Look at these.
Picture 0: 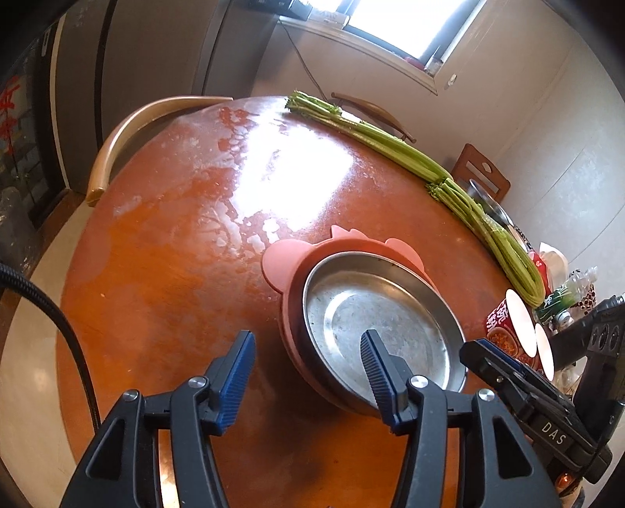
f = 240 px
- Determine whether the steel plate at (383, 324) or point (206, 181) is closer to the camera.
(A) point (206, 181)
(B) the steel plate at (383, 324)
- (B)
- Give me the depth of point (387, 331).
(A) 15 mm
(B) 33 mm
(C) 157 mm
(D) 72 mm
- (C)
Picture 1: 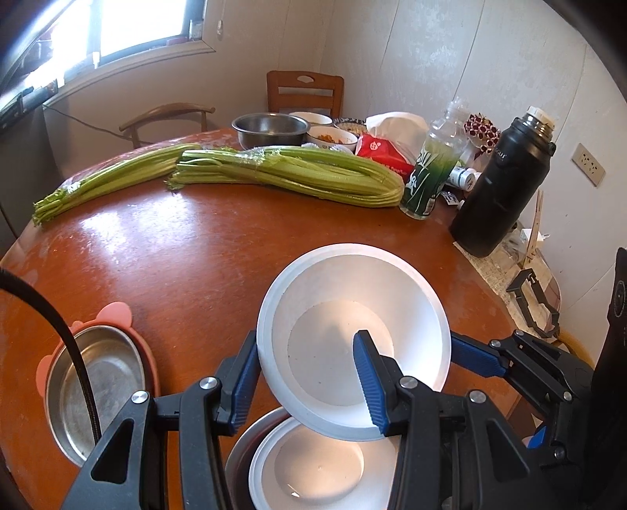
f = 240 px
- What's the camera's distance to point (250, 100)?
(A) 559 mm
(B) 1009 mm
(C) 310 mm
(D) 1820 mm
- (B)
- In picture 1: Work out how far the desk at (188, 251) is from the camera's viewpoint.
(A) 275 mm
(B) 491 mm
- (A)
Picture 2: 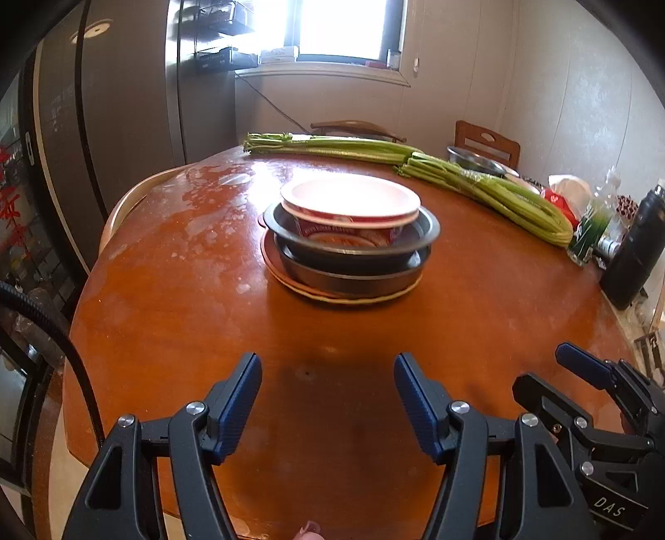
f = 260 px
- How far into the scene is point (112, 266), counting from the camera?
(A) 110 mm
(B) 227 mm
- (B)
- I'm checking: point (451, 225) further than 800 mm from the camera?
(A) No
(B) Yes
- (A)
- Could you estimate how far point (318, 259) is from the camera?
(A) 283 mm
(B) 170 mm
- (B)
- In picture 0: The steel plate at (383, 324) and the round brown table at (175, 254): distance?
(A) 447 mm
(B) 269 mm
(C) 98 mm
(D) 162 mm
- (D)
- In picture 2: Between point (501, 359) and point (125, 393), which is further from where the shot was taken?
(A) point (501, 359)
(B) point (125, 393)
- (A)
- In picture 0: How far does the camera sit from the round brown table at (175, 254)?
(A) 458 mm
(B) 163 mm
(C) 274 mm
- (B)
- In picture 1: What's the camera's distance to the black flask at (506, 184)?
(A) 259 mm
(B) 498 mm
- (A)
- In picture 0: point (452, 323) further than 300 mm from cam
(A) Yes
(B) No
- (B)
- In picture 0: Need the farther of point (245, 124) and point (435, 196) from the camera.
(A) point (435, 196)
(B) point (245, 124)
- (A)
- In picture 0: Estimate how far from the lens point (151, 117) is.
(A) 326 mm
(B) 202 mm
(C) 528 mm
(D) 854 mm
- (A)
